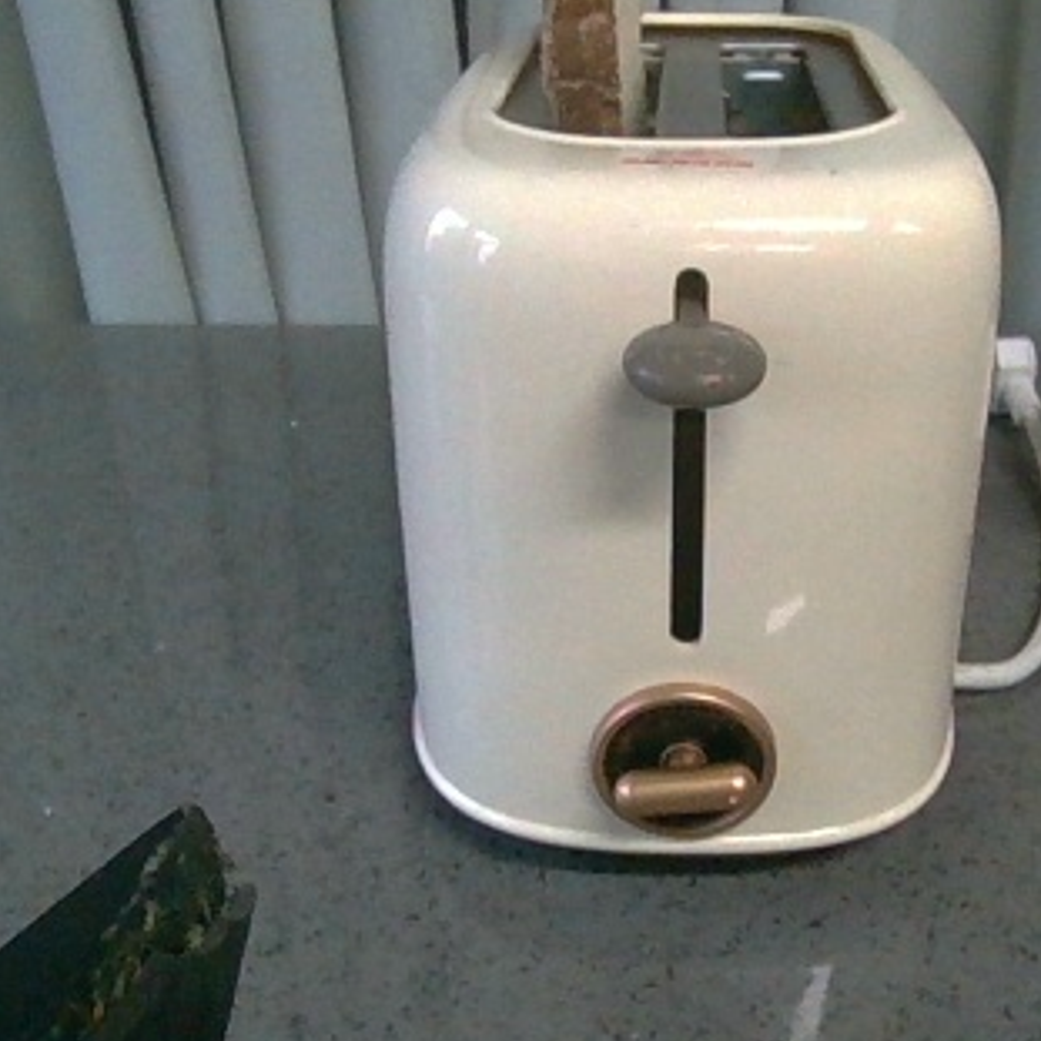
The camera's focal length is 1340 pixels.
**In the real world, how wide is the toaster located at column 694, row 343?
1: 0.07 m
2: 0.21 m
3: 0.12 m**
3

**The toaster located at column 694, row 343 is how far from the camera?
1: 0.41 m
2: 0.22 m
3: 0.07 m
4: 0.12 m**
2

